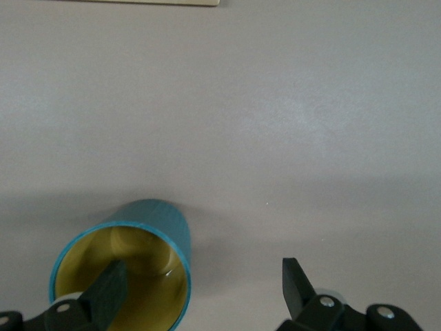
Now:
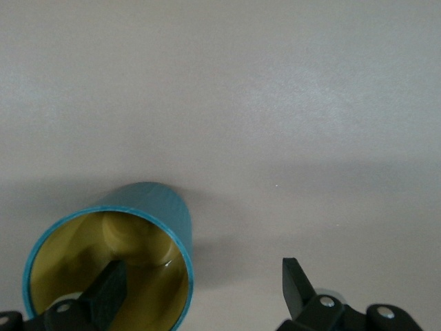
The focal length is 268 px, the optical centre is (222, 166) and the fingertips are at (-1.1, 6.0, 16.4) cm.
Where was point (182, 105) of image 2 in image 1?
[184, 132]
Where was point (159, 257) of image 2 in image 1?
[161, 267]
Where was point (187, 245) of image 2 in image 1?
[186, 255]
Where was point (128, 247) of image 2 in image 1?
[133, 258]
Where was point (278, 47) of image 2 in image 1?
[269, 81]
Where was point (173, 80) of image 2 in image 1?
[177, 110]
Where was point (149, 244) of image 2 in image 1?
[152, 255]
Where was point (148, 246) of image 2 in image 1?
[151, 257]
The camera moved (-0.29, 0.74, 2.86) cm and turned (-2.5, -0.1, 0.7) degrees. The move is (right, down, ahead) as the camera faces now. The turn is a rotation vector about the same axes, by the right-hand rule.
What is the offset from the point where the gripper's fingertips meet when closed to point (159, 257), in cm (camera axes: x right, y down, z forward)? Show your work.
Same point in image 1: (161, 267)
Lens distortion: small
With the camera's turn undone = (161, 267) rotated by (2.5, 0.1, -0.7) degrees = (164, 255)
Parallax in x = 164 - 159 = 5 px, too small to triangulate
Depth by eye ~ 21.8 cm
Right of the camera = (x - centre x) * depth / focal length = (159 - 222) * 21.8 / 268 = -5.1 cm
Down from the camera = (y - centre y) * depth / focal length = (257 - 166) * 21.8 / 268 = 7.4 cm
From the fingertips = (right, down, depth) - fingertips = (-5.1, 7.4, 21.8) - (-1.1, 6.0, 16.4) = (-4.0, 1.4, 5.4) cm
Between the fingers? no
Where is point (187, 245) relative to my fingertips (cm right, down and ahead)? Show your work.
Same point in image 1: (186, 255)
Lens distortion: small
With the camera's turn undone = (186, 255) rotated by (2.5, 0.1, -0.7) degrees = (188, 243)
Parallax in y = 243 - 245 = -2 px, too small to triangulate
Depth by eye ~ 15.3 cm
Right of the camera = (x - centre x) * depth / focal length = (187 - 222) * 15.3 / 268 = -2.0 cm
Down from the camera = (y - centre y) * depth / focal length = (245 - 166) * 15.3 / 268 = 4.5 cm
From the fingertips = (right, down, depth) - fingertips = (-2.0, 4.5, 15.3) - (-1.1, 6.0, 16.4) = (-0.9, -1.5, -1.1) cm
Between the fingers? maybe
